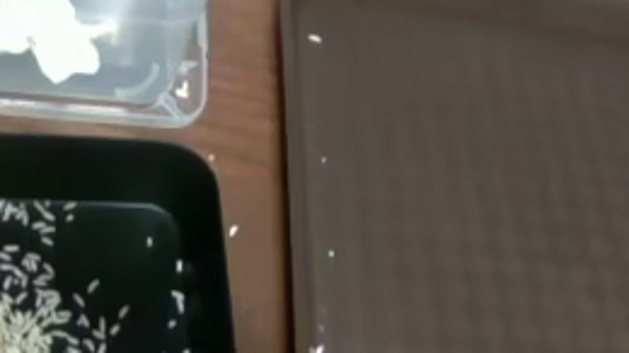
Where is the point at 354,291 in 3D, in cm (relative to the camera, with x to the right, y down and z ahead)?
(1.8, 5.6, 38.6)

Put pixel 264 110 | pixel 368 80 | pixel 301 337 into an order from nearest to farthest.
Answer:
pixel 301 337 < pixel 264 110 < pixel 368 80

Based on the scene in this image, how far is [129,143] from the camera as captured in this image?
13.61 inches

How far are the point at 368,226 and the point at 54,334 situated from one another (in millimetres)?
169

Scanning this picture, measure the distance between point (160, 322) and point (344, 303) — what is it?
90mm

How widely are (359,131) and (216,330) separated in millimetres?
156

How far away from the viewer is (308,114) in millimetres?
438

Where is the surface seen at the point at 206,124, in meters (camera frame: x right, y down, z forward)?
(-0.058, -0.027, 0.415)

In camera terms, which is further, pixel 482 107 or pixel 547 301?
pixel 482 107

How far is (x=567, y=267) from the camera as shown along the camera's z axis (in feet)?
1.441

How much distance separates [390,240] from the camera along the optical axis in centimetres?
41.0

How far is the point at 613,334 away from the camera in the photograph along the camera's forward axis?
425mm

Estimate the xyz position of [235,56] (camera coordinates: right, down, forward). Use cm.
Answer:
(-4.5, -6.6, 44.7)

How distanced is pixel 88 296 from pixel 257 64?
0.174m

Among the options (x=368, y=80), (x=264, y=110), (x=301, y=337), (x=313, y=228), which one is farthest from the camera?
(x=368, y=80)

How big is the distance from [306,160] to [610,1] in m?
0.255

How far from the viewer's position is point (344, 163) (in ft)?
1.404

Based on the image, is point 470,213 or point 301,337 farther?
point 470,213

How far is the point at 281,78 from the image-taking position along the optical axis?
1.474 ft

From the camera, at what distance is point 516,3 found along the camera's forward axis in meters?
0.539

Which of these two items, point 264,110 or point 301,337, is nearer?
point 301,337

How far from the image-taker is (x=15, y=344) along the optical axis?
12.32 inches

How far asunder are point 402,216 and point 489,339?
7.5 centimetres
